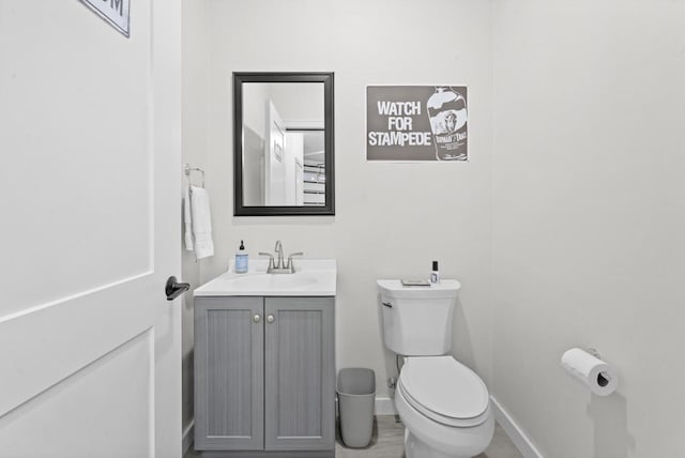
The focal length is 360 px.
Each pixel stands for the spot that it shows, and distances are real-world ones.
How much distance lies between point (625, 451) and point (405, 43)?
207cm

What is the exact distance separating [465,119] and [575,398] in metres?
1.48

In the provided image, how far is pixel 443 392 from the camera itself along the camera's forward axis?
144cm

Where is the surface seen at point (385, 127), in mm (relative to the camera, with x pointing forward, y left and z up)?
(2076, -251, 586)

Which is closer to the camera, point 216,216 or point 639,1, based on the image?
point 639,1

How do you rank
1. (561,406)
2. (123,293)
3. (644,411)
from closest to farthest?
(123,293) → (644,411) → (561,406)

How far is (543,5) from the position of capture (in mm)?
1576

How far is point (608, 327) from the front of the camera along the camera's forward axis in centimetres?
119

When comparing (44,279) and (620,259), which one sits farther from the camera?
(620,259)

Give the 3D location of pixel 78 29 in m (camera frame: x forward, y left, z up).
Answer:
(0.63, 0.46, 0.35)

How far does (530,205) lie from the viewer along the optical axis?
5.51ft

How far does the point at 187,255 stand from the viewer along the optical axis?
181 centimetres

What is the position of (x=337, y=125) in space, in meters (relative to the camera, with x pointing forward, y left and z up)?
(2.08, 0.03, 0.60)

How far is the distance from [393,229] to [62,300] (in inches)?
66.5

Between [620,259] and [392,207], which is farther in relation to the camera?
[392,207]

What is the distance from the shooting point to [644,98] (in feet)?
3.46

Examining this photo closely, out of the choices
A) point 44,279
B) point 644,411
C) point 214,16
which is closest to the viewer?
point 44,279

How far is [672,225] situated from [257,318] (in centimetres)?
146

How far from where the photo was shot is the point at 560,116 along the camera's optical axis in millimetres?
1452

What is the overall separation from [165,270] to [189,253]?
95cm

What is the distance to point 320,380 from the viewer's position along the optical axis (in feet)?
5.20

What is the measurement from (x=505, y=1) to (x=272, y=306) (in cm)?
198

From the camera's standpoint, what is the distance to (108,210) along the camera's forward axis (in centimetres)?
71
